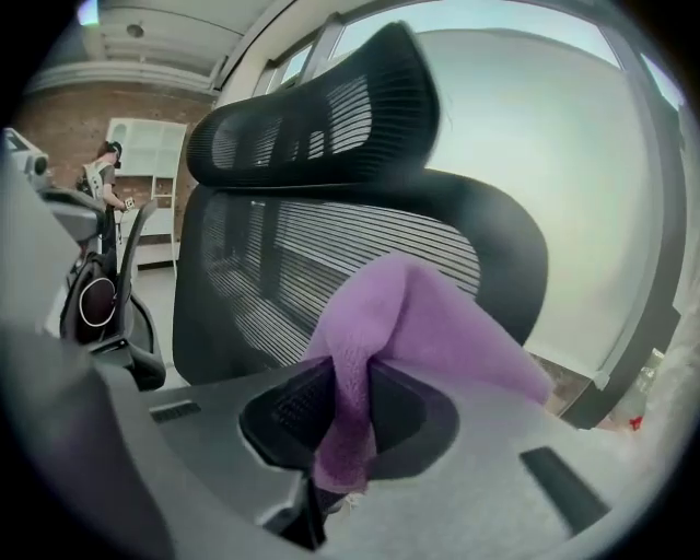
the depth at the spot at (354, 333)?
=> 9.9 cm.
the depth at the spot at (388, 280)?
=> 10.5 cm.
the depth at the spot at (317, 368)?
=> 8.8 cm.
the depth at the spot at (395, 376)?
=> 7.5 cm.
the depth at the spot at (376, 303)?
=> 10.3 cm.
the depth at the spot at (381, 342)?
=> 9.7 cm.
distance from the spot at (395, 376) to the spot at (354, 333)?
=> 3.5 cm.
